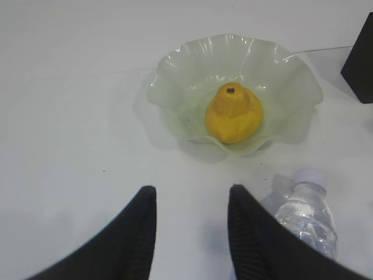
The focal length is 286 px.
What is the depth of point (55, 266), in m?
0.067
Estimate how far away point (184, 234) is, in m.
0.306
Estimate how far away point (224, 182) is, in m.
0.345
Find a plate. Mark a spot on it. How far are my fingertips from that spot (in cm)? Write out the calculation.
Where the fingertips would meet: pixel (192, 206), depth: about 12.0 cm
Plate: pixel (175, 70), depth: about 41.4 cm
Ahead = object depth - fingertip depth = 41.4 - 12.0 = 29.4 cm
Right of the fingertips: about -1.8 cm
Down from the fingertips: about -11.9 cm
Distance = sqrt(ahead^2 + right^2 + down^2) = sqrt(29.4^2 + (-1.8)^2 + (-11.9)^2) = 31.8 cm
